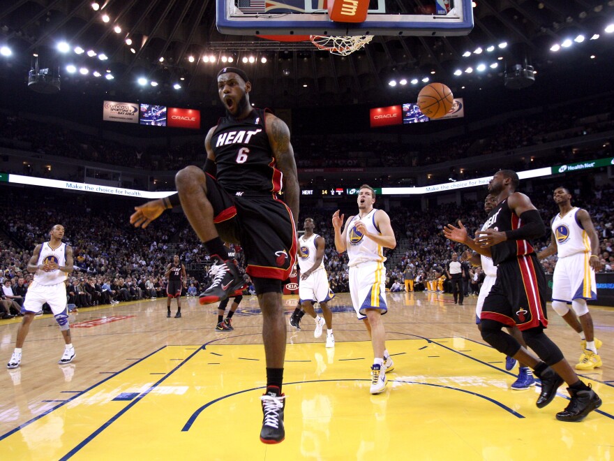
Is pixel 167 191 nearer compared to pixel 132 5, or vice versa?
pixel 132 5

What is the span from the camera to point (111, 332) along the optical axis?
9.63 m

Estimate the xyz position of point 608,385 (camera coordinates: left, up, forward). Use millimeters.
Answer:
(-2998, -1539, 4410)

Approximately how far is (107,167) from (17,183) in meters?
6.45

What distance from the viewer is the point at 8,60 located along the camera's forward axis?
938 inches

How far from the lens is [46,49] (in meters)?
21.4

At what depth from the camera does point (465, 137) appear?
118 feet

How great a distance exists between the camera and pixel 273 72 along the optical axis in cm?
2756

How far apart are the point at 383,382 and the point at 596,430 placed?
1.79 meters

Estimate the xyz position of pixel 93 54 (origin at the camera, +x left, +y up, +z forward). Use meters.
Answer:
(10.69, 8.84, 22.22)

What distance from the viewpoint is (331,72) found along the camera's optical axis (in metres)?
27.5

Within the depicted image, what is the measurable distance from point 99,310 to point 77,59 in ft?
47.5

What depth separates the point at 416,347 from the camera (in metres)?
6.93

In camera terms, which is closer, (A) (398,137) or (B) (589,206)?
(B) (589,206)

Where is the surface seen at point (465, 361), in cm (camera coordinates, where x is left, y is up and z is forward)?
(-207, -170, 577)

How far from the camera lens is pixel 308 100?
110ft

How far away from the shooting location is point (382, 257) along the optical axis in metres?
5.48

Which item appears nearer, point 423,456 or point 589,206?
point 423,456

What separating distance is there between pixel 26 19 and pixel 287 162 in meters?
21.6

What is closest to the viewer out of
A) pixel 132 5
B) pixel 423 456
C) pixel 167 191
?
pixel 423 456

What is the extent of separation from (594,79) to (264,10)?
3242cm

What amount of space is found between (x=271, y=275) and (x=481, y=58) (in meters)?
26.3

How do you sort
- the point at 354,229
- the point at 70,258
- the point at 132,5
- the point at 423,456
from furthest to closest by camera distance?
1. the point at 132,5
2. the point at 70,258
3. the point at 354,229
4. the point at 423,456
